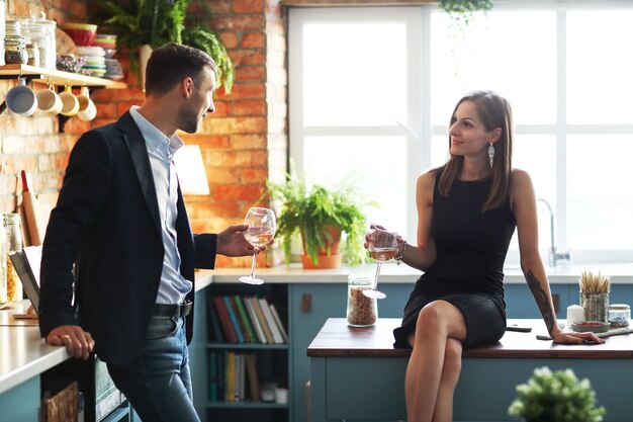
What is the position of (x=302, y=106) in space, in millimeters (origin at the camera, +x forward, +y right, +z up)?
(4938, -71, 543)

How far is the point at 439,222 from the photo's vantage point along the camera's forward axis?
131 inches

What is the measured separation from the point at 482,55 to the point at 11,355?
3194 mm

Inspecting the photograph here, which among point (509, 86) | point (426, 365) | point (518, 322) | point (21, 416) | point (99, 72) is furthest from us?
point (509, 86)

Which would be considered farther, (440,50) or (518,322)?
(440,50)

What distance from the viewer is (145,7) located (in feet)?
14.4

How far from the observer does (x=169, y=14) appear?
435 cm

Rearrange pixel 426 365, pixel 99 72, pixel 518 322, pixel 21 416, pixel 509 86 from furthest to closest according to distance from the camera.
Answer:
pixel 509 86
pixel 99 72
pixel 518 322
pixel 426 365
pixel 21 416

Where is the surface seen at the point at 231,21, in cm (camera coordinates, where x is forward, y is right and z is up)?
(460, -42, 92)

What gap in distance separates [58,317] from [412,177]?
9.26 ft

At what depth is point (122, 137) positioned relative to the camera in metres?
2.50

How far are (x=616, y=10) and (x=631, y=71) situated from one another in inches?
12.6

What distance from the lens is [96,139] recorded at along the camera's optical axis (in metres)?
2.43

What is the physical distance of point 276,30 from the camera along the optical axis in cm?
475

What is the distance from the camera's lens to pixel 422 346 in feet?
9.34

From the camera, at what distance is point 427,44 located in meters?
4.90

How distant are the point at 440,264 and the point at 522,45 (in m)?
1.98

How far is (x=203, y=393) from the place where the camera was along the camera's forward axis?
4.38 m

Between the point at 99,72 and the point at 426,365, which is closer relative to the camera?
the point at 426,365

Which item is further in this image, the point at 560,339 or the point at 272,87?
the point at 272,87

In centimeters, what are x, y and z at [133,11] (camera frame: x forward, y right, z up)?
(447, -86, 94)

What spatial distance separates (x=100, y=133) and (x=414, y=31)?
274cm

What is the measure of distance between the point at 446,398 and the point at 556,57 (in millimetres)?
2570
